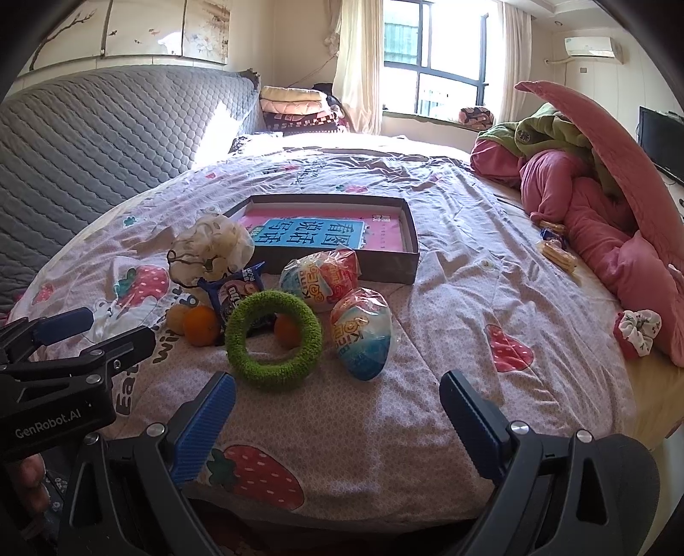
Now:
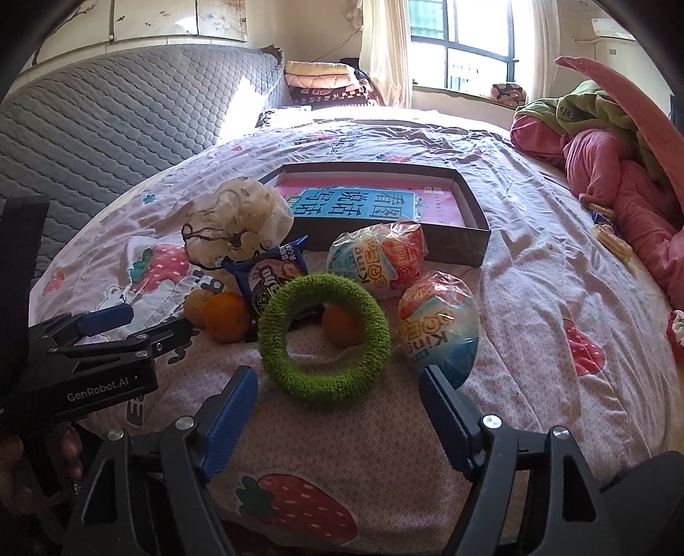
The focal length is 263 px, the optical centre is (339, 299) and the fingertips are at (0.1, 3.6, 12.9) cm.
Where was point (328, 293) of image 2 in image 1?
[276, 305]
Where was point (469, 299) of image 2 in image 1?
[384, 308]
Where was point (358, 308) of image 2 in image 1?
[297, 315]
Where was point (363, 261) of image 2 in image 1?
[305, 281]
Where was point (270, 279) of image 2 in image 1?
[235, 295]
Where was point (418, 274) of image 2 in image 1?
[349, 291]
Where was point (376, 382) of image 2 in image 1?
[313, 371]
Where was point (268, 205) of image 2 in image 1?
[234, 237]
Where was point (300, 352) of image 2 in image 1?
[257, 351]
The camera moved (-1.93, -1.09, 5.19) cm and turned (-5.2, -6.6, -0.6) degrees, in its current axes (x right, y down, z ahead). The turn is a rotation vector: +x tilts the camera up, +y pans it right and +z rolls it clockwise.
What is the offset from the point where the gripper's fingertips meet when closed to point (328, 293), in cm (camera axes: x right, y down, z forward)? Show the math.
Same point in image 1: (276, 305)
Lens distortion: too large to triangulate
Depth by eye ~ 15.0 cm
Right of the camera = (x - centre x) * depth / focal length = (328 - 339) * 15.0 / 263 = -0.6 cm
Down from the camera = (y - centre y) * depth / focal length = (293 - 299) * 15.0 / 263 = -0.3 cm
From the fingertips = (right, down, depth) - fingertips = (-0.6, -0.3, 15.0) - (0.1, 3.6, 12.9) = (-0.7, -3.9, 2.1) cm
Between the fingers? no
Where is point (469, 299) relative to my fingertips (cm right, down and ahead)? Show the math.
Same point in image 1: (384, 308)
Lens distortion: too large to triangulate
Depth by eye ~ 13.7 cm
Right of the camera ~ 7.4 cm
Down from the camera ~ 0.0 cm
From the fingertips = (right, down, depth) - fingertips = (7.4, 0.0, 13.7) - (0.1, 3.6, 12.9) = (7.3, -3.6, 0.8) cm
Between the fingers? no
